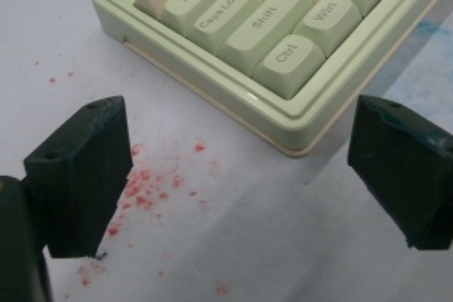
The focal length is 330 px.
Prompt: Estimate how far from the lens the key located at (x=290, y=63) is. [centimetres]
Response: 11.5 centimetres

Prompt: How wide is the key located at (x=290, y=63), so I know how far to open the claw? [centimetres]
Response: 2.2 centimetres

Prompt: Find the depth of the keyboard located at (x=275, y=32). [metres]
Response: 0.125 metres

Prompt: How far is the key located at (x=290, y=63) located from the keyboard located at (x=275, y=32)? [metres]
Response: 0.018 metres

